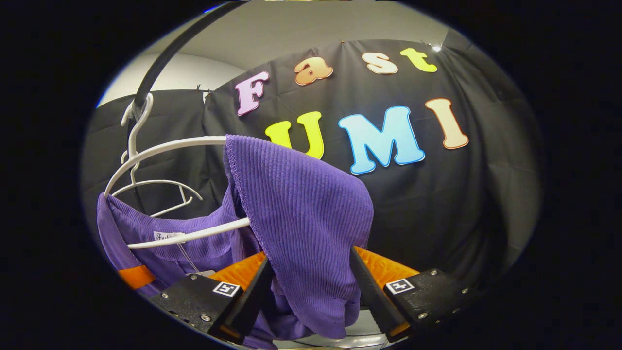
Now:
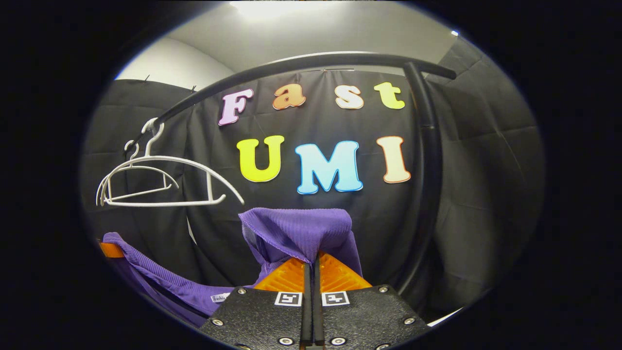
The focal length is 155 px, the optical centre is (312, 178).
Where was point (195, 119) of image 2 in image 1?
[209, 116]
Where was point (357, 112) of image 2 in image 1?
[394, 76]
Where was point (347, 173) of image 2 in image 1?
[406, 143]
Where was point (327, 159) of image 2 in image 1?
[379, 129]
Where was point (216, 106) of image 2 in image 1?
[230, 97]
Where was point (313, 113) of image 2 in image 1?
[347, 83]
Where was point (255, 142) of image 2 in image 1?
[287, 124]
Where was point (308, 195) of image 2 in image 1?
[365, 175]
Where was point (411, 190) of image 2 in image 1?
[470, 156]
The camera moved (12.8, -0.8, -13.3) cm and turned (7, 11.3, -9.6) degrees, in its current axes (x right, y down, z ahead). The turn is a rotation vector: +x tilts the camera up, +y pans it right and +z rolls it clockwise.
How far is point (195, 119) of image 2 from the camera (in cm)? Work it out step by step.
In image 1: (209, 116)
Lens distortion: too large to triangulate
Estimated depth ~ 93.9 cm
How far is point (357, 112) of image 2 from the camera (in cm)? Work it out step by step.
In image 1: (394, 76)
Lens distortion: too large to triangulate
Estimated depth ~ 87.2 cm
